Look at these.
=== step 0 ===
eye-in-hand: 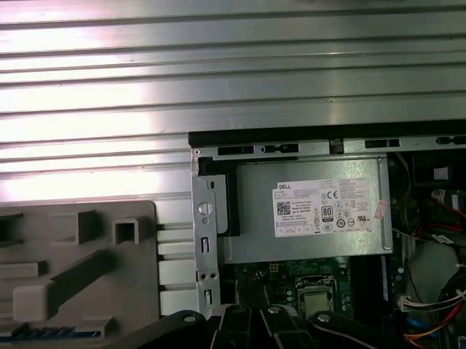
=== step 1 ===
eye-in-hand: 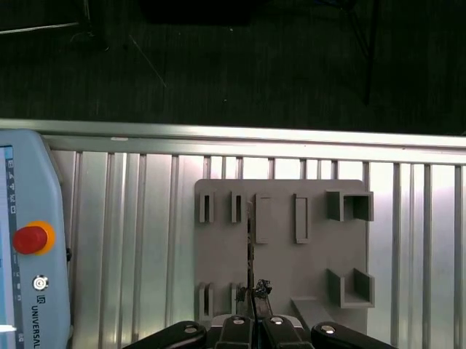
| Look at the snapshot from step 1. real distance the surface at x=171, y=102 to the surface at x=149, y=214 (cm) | 89 |
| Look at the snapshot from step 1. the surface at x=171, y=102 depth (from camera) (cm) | 116 |
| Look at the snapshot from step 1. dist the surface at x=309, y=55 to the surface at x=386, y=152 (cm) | 94 |
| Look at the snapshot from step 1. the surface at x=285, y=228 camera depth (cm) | 35 |
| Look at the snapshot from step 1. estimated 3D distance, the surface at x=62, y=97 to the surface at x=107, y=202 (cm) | 103 |
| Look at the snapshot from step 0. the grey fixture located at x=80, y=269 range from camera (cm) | 30 |
